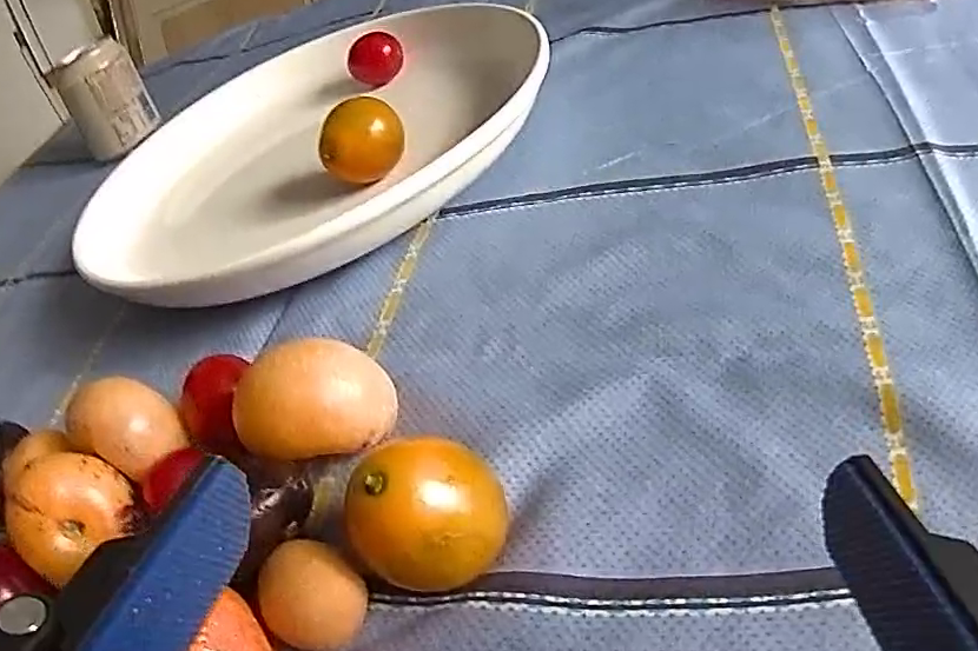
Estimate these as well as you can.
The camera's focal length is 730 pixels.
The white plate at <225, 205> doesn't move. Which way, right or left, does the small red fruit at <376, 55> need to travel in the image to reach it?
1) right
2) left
2) left
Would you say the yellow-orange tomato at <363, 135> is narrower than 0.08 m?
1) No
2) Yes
2) Yes
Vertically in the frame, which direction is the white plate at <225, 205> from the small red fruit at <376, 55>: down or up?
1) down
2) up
1) down
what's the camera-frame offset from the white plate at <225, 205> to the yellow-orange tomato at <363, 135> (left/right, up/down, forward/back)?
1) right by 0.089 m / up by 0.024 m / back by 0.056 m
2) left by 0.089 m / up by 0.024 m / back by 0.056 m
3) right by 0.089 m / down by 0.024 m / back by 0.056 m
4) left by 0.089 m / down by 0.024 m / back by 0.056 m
1) right by 0.089 m / up by 0.024 m / back by 0.056 m
